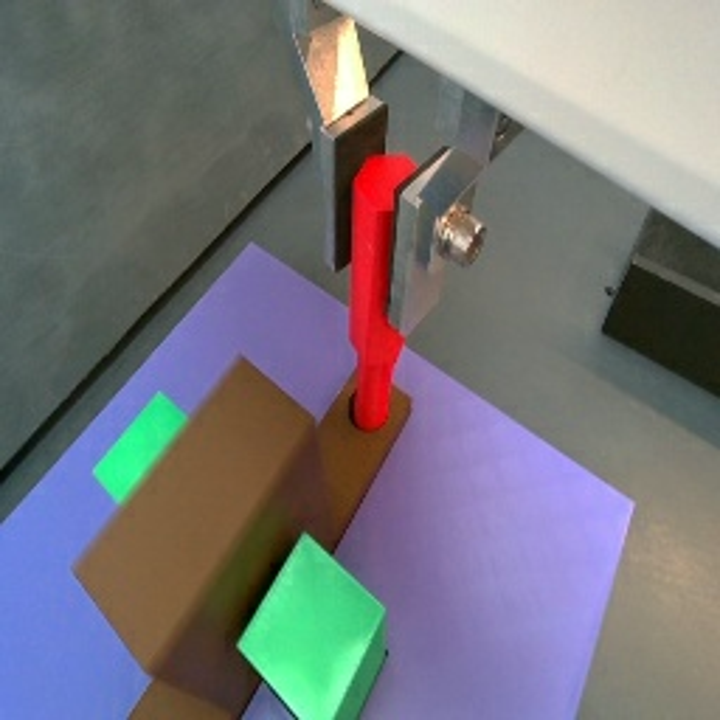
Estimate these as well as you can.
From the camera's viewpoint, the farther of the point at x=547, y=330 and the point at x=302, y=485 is the point at x=547, y=330.
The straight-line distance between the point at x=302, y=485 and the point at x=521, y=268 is 10.0 in.
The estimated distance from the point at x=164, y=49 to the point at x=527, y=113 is 13.8 in.
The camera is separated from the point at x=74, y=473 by 8.3 in.
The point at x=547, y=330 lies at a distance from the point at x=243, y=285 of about 8.0 in.
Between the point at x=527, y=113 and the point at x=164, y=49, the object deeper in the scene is the point at x=164, y=49.
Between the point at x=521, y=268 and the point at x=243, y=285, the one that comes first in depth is the point at x=243, y=285.
